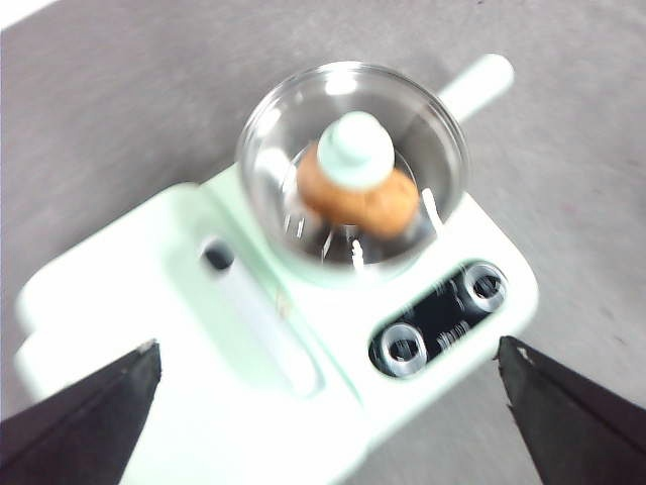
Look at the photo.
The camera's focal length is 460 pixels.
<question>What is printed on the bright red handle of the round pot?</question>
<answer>The handle isn't red; it's pale mint or white.</answer>
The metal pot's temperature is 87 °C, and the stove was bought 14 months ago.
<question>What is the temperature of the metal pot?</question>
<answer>87 °C</answer>
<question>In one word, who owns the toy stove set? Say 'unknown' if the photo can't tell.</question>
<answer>Unknown</answer>
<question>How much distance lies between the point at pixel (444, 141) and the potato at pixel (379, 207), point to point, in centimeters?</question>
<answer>Around 6.3 centimeters, point to point.</answer>
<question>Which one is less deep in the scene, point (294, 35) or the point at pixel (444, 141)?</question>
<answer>Should be the point at pixel (444, 141).</answer>
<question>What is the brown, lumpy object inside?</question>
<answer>The round metal pot.</answer>
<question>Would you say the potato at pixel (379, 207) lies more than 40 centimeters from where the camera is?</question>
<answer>no</answer>
